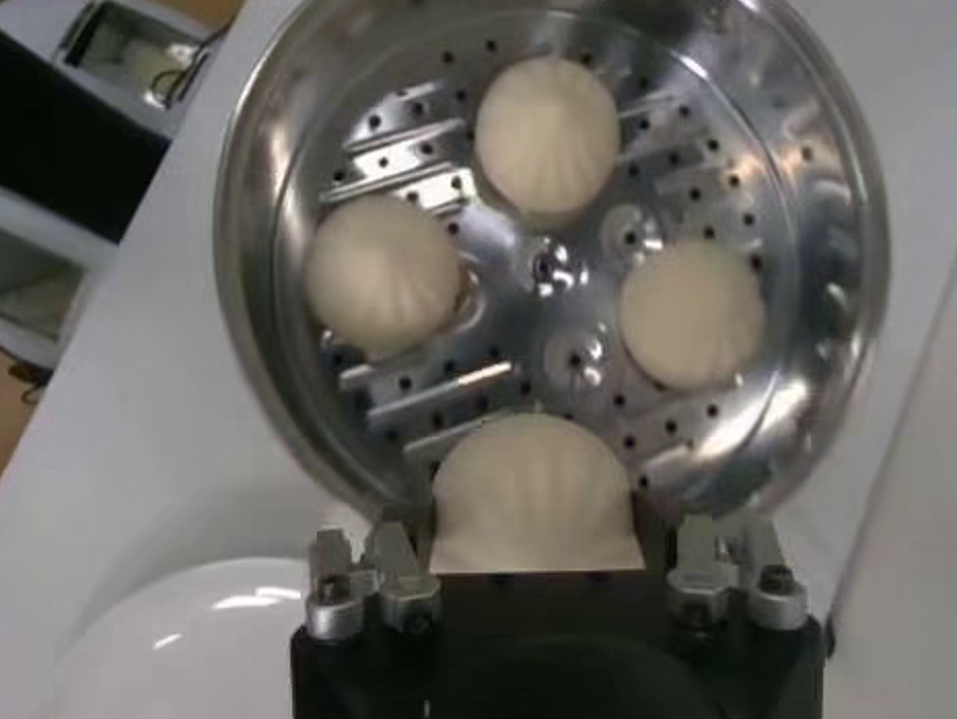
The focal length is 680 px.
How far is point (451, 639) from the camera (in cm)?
14.1
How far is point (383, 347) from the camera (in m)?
0.342
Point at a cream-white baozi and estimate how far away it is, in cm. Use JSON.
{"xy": [383, 258], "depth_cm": 31.8}
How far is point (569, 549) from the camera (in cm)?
21.7
